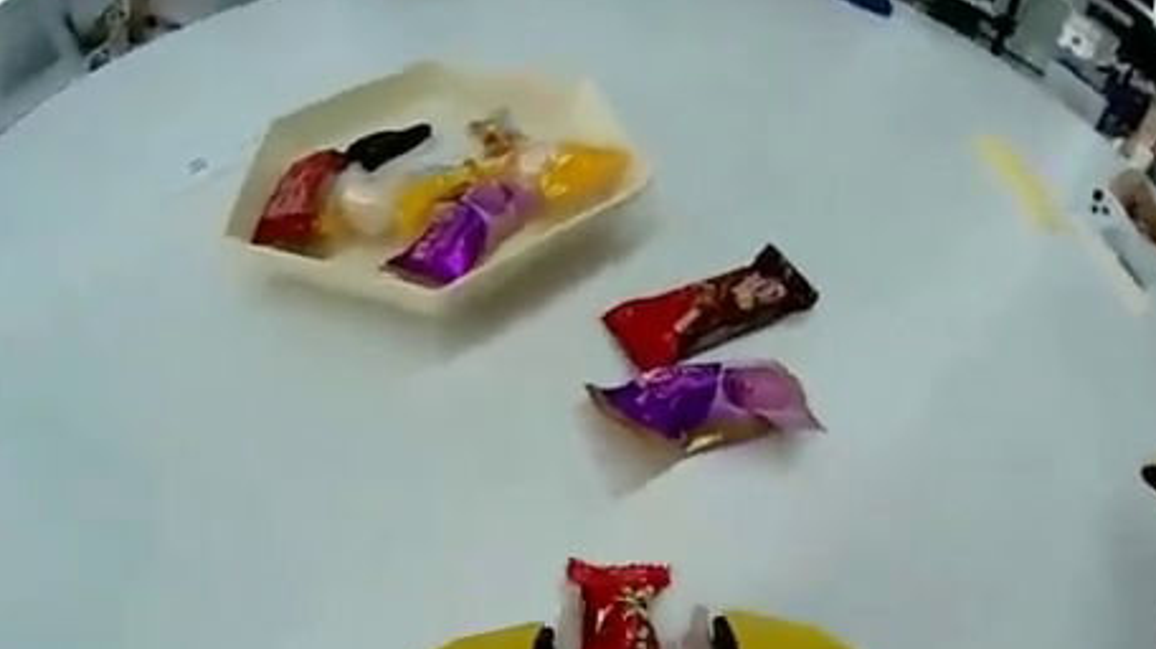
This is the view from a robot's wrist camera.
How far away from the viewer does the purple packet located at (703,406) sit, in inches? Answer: 7.3in
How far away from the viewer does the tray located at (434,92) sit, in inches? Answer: 11.9in
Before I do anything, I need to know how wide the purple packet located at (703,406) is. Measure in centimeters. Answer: 3.0cm
